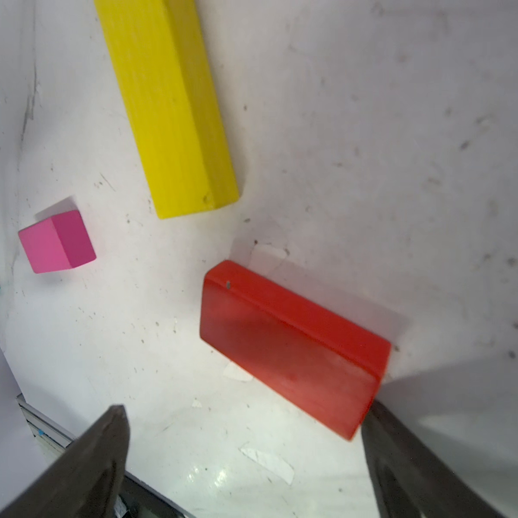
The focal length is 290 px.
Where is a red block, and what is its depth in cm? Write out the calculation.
Position in the image: (313, 355)
Edge pixels: (201, 305), (375, 394)
Span in pixels = √((375 − 201)² + (394 − 305)²) = 195 px
Actual span ≈ 6.1 cm
Depth = focal length × actual span / span in pixels = 290 × 6.1 / 195 = 9.1 cm
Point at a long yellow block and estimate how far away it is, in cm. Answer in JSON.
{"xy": [151, 29], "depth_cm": 8.2}
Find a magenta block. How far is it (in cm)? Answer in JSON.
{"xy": [56, 243], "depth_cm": 15.8}
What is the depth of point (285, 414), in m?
0.120
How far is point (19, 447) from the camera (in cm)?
50.0
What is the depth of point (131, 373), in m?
0.192
